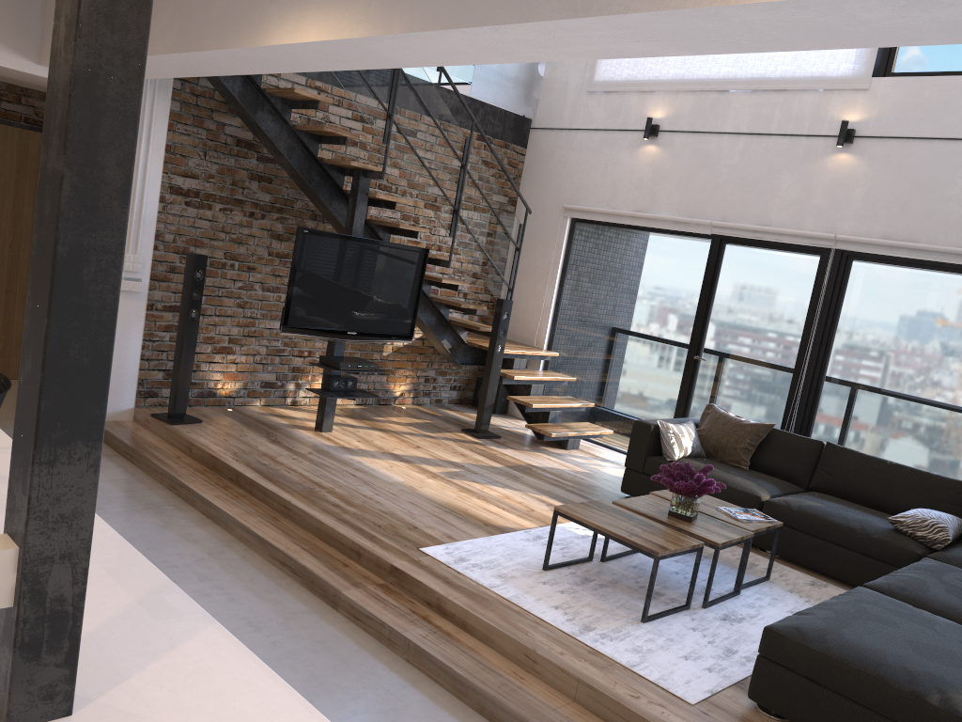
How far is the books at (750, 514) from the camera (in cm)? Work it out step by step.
Edges: (719, 511), (773, 518)
True size ≈ 31.1 cm
Size in the image = √((773 - 719)² + (518 - 511)²) = 54 px
Focal length ≈ 830 px
Depth = focal length × true size / size in the image = 830 × 31.1 / 54 = 478.0 cm
